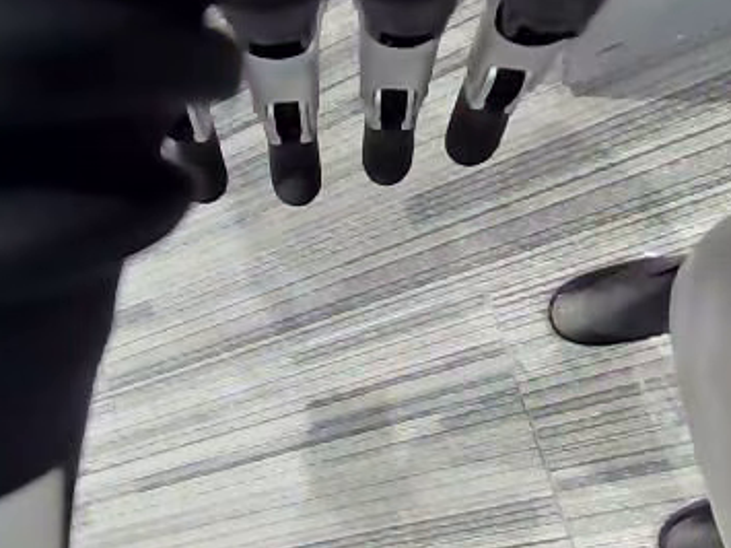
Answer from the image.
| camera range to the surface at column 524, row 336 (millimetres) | 613 |
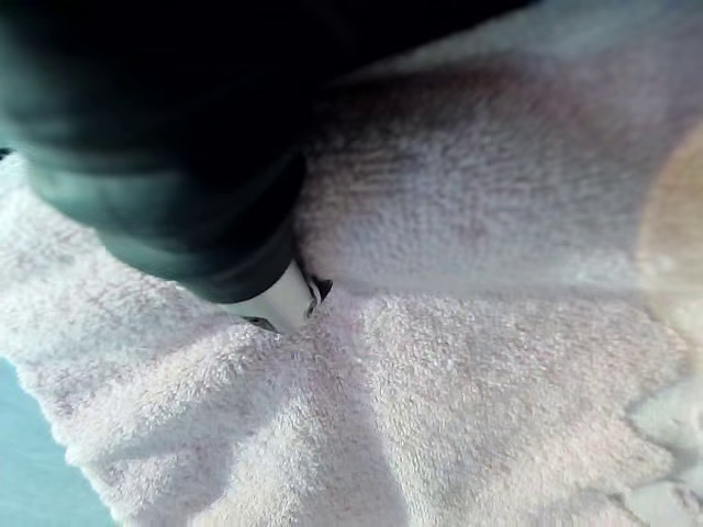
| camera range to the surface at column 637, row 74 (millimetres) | 81 |
